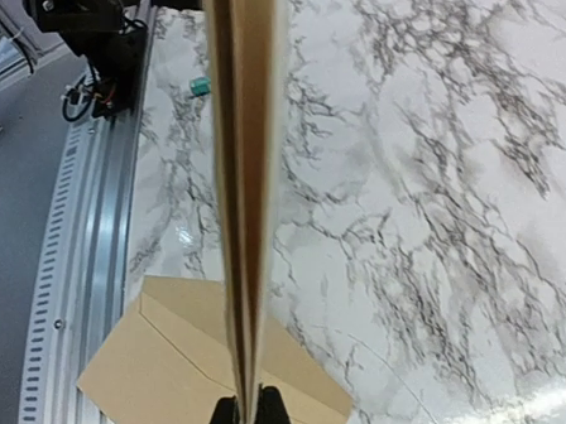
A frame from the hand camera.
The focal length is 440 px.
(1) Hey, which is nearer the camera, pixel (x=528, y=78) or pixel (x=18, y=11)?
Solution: pixel (x=528, y=78)
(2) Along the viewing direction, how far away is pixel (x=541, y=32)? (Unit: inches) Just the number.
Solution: 15.9
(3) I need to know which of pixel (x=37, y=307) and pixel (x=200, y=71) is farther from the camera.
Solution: pixel (x=200, y=71)
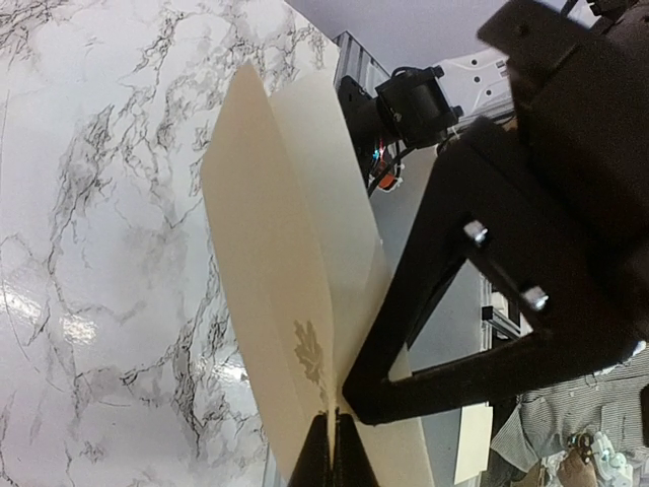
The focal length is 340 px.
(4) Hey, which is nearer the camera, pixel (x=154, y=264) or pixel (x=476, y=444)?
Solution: pixel (x=154, y=264)
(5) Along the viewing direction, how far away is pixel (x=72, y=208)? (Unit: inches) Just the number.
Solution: 7.3
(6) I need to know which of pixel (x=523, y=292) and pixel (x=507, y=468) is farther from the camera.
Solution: pixel (x=507, y=468)
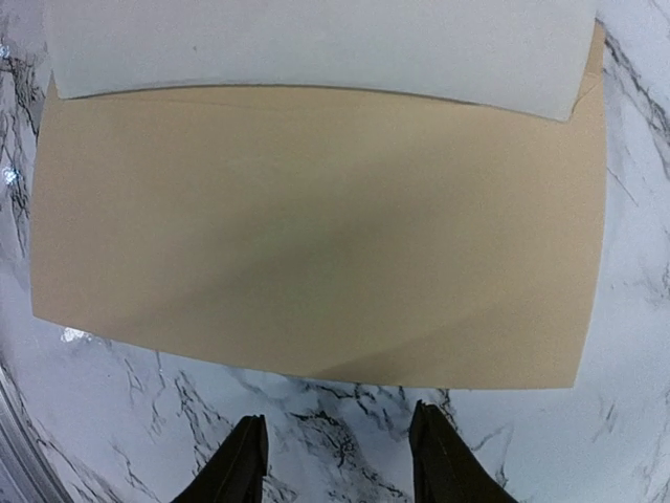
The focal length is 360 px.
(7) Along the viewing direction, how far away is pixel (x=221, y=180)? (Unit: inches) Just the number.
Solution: 4.3
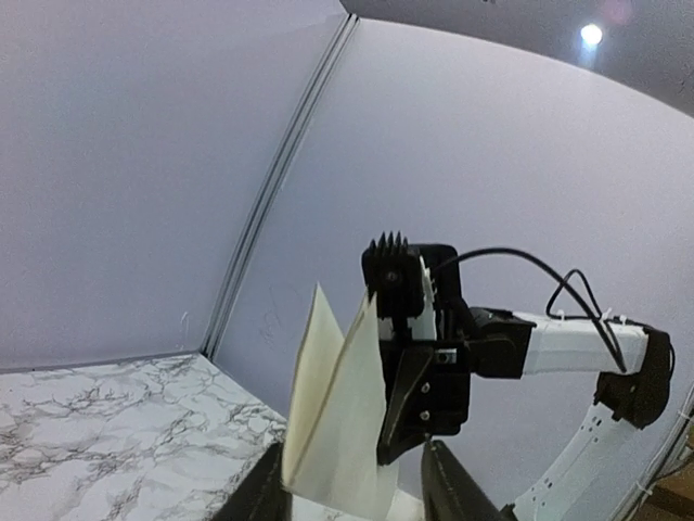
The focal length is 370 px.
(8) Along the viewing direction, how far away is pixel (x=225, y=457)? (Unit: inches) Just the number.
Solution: 20.2
